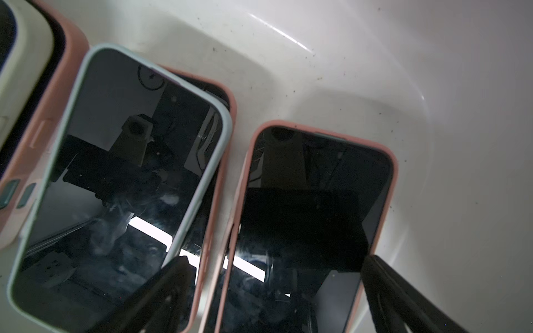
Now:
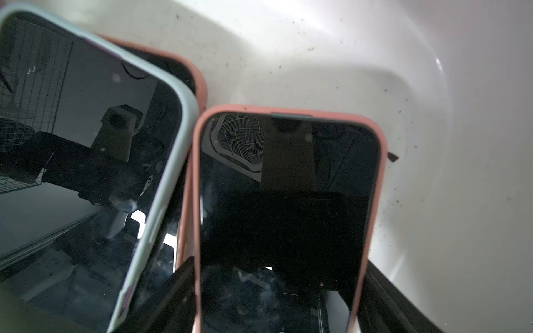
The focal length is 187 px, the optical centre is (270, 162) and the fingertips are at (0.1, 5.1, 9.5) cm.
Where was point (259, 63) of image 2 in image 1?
[277, 88]
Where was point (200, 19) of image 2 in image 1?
[231, 52]
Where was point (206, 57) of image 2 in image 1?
[235, 81]
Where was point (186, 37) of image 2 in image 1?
[219, 65]
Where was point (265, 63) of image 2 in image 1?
[282, 88]
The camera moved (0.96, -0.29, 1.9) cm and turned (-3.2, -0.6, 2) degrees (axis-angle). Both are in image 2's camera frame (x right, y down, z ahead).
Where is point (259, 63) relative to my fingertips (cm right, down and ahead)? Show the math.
Match in image 1: (277, 88)
Lens distortion: small
With the camera's turn undone = (277, 88) rotated by (3.2, 0.6, -2) degrees = (276, 75)
Disparity in x = 276 - 259 = 17 px
Pixels from centre = 276 - 270 = 6 px
Depth = (focal length * move right - pixels from centre * move ahead) / disparity = (187 * 0.96 - 6 * 1.9) / 17 = (179.52 - 11.4) / 17 = 168.12 / 17 = 9.9 cm
Right of the camera: about -0.6 cm
Down from the camera: about -4.9 cm
Offset = (right, down, depth) - fingertips = (-0.6, -4.9, 9.9) - (0.1, 5.1, 9.5) = (-0.7, -10.0, 0.4) cm
Would closing now pinch that exact spot? no
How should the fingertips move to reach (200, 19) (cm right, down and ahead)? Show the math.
Match in image 1: (231, 52)
Lens distortion: small
With the camera's turn undone = (231, 52) rotated by (3.2, 0.6, -2) degrees = (228, 39)
Disparity in x = 228 - 200 = 28 px
Pixels from centre = 228 - 270 = -42 px
Depth = (focal length * move right - pixels from centre * move ahead) / disparity = (187 * 0.96 - (-42) * 1.9) / 28 = (179.52 - (-79.8)) / 28 = 259.32 / 28 = 9.3 cm
Right of the camera: about -3.5 cm
Down from the camera: about -6.6 cm
Offset = (right, down, depth) - fingertips = (-3.5, -6.6, 9.3) - (0.1, 5.1, 9.5) = (-3.6, -11.7, -0.2) cm
Would closing now pinch that exact spot? no
